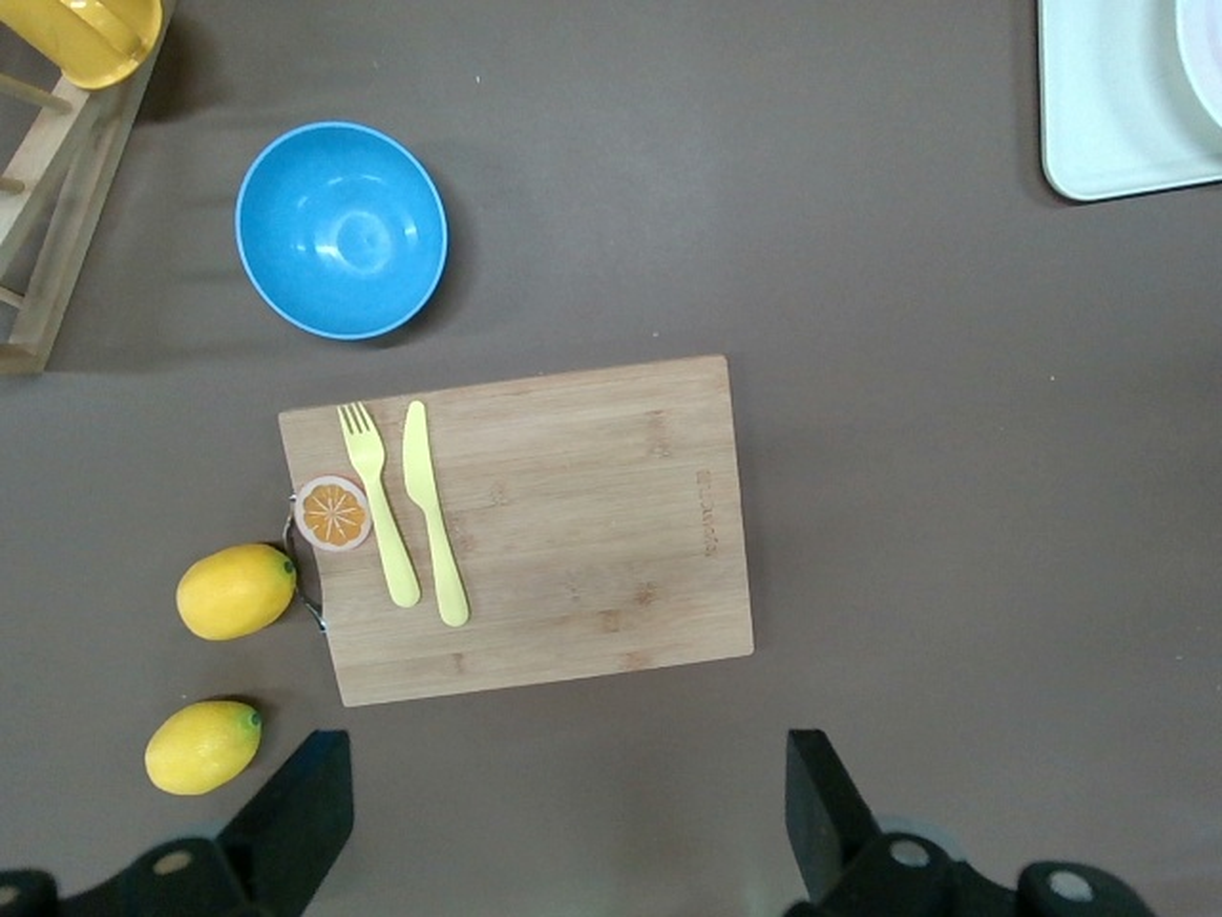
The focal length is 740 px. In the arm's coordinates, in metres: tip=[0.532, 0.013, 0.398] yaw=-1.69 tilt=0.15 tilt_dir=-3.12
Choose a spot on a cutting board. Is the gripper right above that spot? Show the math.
Cutting board: at (587, 486)
Where the gripper would land: (591, 427)
Gap right in the picture ≈ -0.004 m
Gap up in the picture ≈ -0.044 m
Picture right, in the arm's axes = (cos(yaw), sin(yaw)) = (cos(-1.69), sin(-1.69)) = (-0.119, -0.993)
Picture up, in the arm's axes = (-sin(yaw), cos(yaw)) = (0.993, -0.119)
Move = gap right × picture right + gap up × picture up = -0.004 × (-0.119, -0.993) + (-0.044) × (0.993, -0.119) = (-0.043, 0.009) m
New position = tip + move = (0.532, 0.013) + (-0.043, 0.009) = (0.489, 0.022) m
Distance to move = √((-0.043)² + 0.009²) = 0.044 m
Lined up (within 0.02 m)? 0.044 ≥ 0.02, so no
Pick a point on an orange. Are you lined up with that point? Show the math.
Orange: at (333, 516)
Where the gripper would land: (591, 427)
Gap right in the picture ≈ -0.193 m
Gap up in the picture ≈ -0.061 m
Picture right, in the arm's axes = (cos(yaw), sin(yaw)) = (cos(-1.69), sin(-1.69)) = (-0.119, -0.993)
Picture up, in the arm's axes = (-sin(yaw), cos(yaw)) = (0.993, -0.119)
Move = gap right × picture right + gap up × picture up = -0.193 × (-0.119, -0.993) + (-0.061) × (0.993, -0.119) = (-0.038, 0.199) m
New position = tip + move = (0.532, 0.013) + (-0.038, 0.199) = (0.494, 0.212) m
Distance to move = √((-0.038)² + 0.199²) = 0.203 m
Lined up (within 0.02 m)? 0.203 ≥ 0.02, so no
